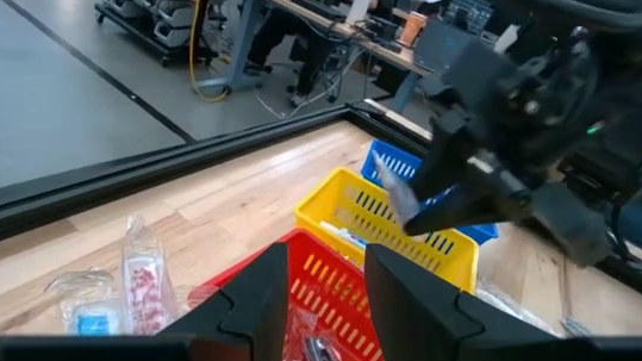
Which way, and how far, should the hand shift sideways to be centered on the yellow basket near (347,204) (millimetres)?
44 mm right.
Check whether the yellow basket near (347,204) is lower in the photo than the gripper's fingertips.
No.
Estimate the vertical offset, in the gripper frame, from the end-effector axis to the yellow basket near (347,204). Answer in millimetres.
89 mm down.
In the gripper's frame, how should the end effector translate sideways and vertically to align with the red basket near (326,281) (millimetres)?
14 mm right, 100 mm down.
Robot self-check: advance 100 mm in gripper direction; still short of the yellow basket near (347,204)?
Yes.
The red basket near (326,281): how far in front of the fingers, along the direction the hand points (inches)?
Around 5.8 in.
